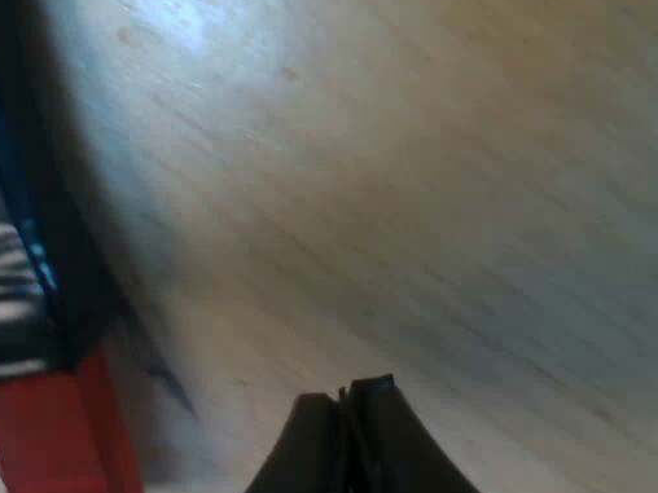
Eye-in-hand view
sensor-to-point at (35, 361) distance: 139 millimeters
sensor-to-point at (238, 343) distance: 168 millimeters
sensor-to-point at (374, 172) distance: 155 millimeters
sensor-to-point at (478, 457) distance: 181 millimeters
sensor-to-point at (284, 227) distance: 158 millimeters
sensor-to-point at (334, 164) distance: 154 millimeters
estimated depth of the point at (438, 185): 156 millimeters
